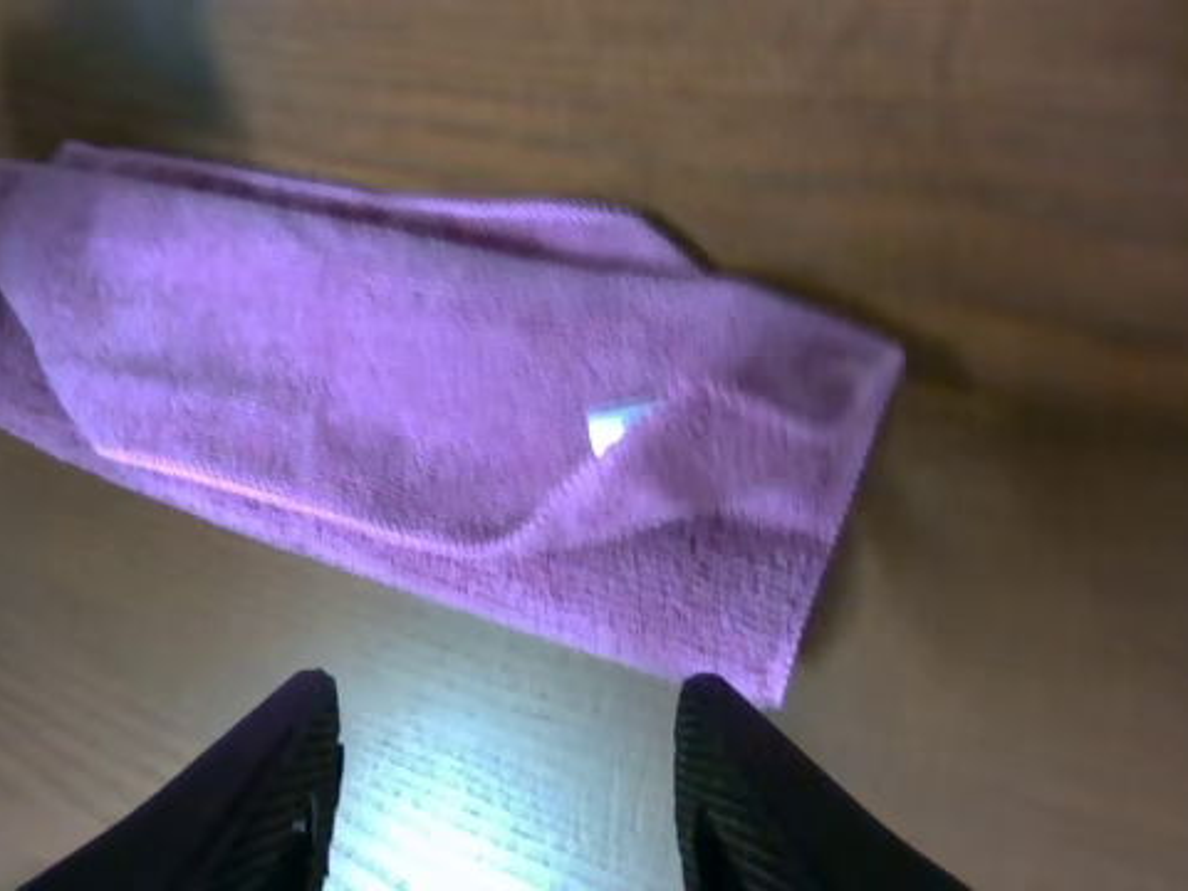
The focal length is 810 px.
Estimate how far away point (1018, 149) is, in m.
0.189
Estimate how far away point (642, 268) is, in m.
0.214
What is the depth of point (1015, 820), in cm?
17.1
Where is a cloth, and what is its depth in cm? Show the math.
Position in the image: (325, 357)
Endpoints: (329, 563), (456, 201)
Apparent size = √((456 - 329)² + (563 - 201)²) = 384 px
Real size ≈ 11.2 cm
Distance = focal length × real size / apparent size = 810 × 11.2 / 384 = 23.6 cm
